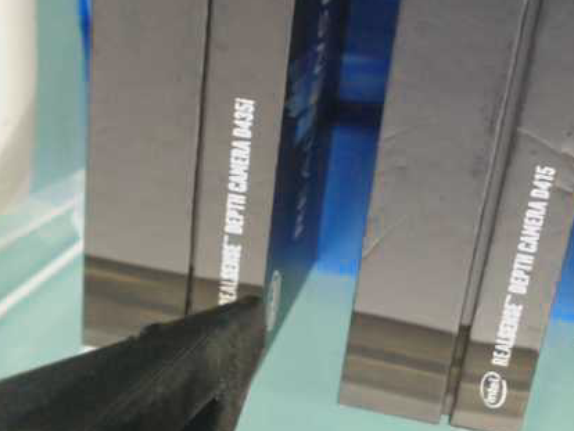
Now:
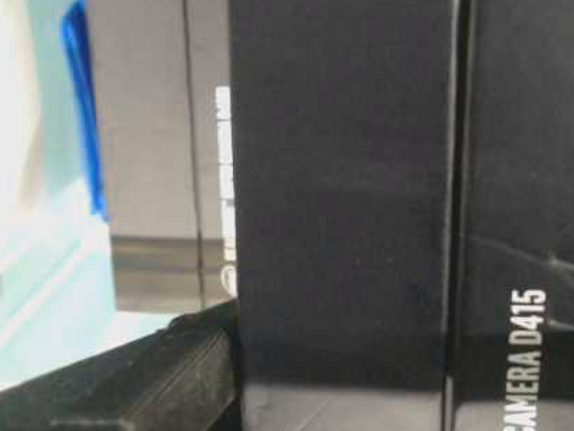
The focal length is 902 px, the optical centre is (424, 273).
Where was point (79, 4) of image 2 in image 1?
out of view
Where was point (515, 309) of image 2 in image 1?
moved
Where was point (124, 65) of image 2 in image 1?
[124, 55]
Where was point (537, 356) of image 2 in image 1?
moved
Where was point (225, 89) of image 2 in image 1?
[244, 101]
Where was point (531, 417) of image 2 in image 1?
moved
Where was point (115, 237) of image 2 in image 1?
[92, 258]
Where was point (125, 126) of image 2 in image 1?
[118, 128]
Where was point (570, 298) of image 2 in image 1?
moved
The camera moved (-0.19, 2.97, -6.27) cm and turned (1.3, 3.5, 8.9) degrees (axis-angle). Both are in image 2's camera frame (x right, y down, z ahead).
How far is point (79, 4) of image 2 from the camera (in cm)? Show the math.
Match in image 1: out of view, so can't triangulate
Estimated depth ≈ 35.9 cm
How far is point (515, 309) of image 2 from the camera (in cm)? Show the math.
Match in image 1: it moved, so can't triangulate
Estimated depth ≈ 12.7 cm
